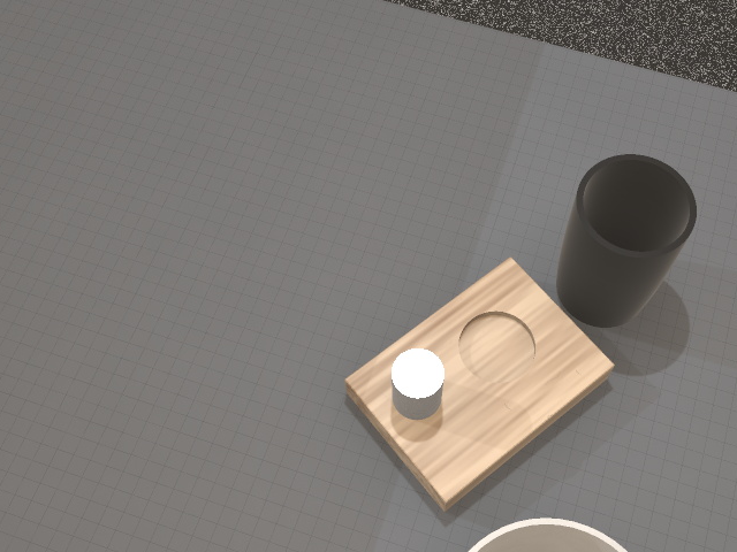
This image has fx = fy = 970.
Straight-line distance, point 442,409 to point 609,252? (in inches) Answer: About 4 in
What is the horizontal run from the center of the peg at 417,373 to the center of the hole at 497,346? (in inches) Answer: About 2 in
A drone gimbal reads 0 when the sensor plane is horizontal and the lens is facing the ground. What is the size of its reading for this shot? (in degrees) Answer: About 26 degrees
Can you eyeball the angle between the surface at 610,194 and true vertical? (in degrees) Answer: About 1 degree
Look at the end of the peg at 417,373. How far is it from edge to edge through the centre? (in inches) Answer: About 1 in
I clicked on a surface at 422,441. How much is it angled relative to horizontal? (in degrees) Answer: About 0 degrees
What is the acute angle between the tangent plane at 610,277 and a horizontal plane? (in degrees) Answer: About 89 degrees
